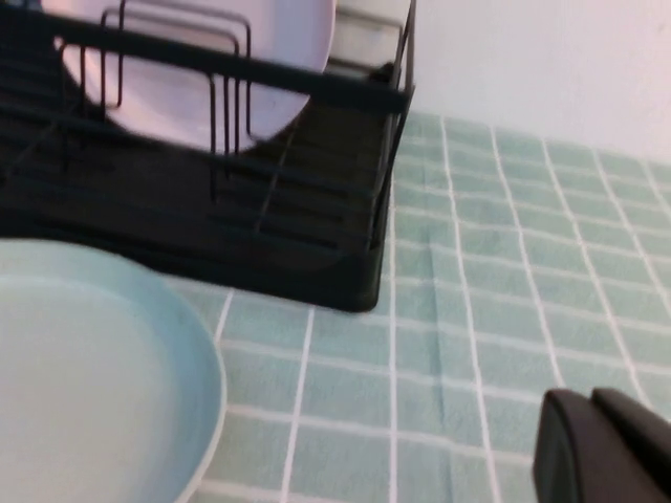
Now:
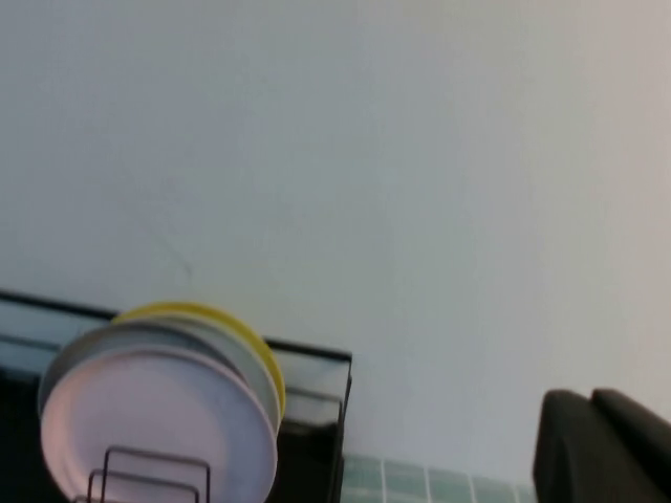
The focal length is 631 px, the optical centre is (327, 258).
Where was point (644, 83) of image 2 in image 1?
out of view
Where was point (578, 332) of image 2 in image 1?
out of view
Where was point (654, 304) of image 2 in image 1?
out of view
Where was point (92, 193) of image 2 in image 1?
out of view
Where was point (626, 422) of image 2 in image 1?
on the gripper
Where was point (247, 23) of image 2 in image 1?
out of view
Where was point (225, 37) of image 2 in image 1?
out of view
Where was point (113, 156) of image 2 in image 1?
out of view
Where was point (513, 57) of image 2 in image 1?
out of view
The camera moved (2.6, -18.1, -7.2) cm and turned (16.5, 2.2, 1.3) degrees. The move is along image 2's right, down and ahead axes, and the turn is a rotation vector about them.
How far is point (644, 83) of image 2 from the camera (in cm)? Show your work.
Same point in image 1: out of view, so can't triangulate
Estimated depth ≈ 47.6 cm
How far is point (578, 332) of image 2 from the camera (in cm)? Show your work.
Same point in image 1: out of view, so can't triangulate
Estimated depth ≈ 56.7 cm
